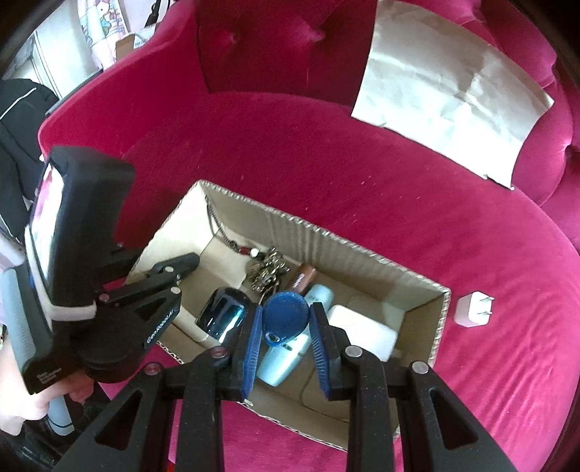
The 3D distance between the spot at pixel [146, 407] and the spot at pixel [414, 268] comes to 22.1 centimeters.
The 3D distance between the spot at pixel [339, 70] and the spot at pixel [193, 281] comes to 39.1 centimeters.
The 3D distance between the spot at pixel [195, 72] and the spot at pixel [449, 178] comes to 56.1 centimeters.
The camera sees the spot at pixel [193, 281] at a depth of 19.9 centimeters.
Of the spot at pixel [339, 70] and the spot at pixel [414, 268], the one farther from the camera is the spot at pixel [339, 70].
